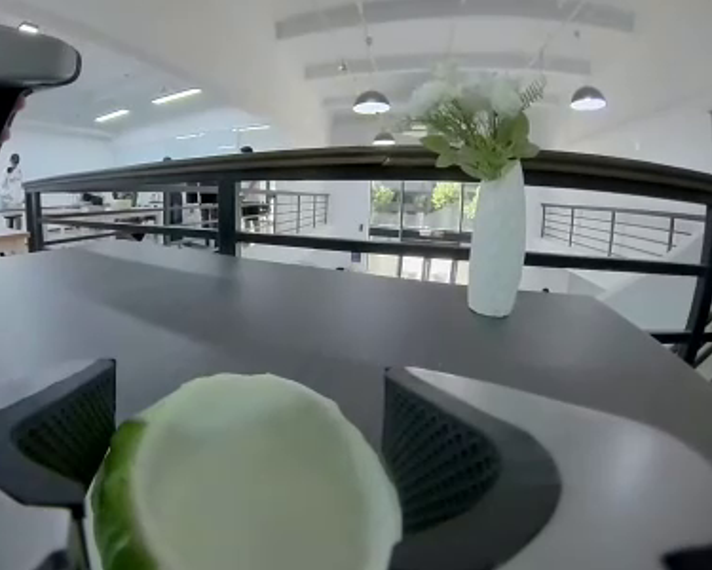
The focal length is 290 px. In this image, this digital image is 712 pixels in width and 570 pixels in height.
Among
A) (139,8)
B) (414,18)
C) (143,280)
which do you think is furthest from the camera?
(414,18)

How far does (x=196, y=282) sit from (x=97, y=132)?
774.4cm

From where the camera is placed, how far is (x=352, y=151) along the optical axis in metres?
0.643

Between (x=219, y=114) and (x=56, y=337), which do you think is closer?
(x=56, y=337)

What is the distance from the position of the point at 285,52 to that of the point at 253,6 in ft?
4.082

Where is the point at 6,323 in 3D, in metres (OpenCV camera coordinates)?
(-0.411, 0.076, 0.188)

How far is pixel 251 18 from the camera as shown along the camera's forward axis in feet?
8.958

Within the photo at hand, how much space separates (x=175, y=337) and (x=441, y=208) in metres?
7.461

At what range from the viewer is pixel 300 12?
3034 millimetres

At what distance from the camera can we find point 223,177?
2.316 ft

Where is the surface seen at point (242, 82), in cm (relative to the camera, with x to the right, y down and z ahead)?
(-131.2, -260.2, 292.7)

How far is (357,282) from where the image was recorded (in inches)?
22.23

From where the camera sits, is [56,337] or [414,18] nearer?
[56,337]

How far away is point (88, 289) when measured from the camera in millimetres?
340

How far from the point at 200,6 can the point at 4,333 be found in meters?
3.520

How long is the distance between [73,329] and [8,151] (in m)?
7.232

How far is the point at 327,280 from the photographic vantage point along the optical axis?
0.555m

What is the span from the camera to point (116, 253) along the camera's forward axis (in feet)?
1.831

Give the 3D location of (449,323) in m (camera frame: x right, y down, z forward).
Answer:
(0.126, 0.053, 0.409)

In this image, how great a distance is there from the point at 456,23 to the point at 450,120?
4.935 m

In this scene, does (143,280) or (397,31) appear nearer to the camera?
(143,280)

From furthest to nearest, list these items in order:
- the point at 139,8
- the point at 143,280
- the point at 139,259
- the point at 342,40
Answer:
the point at 342,40 > the point at 139,8 > the point at 139,259 > the point at 143,280

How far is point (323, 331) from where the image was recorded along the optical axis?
0.352 m
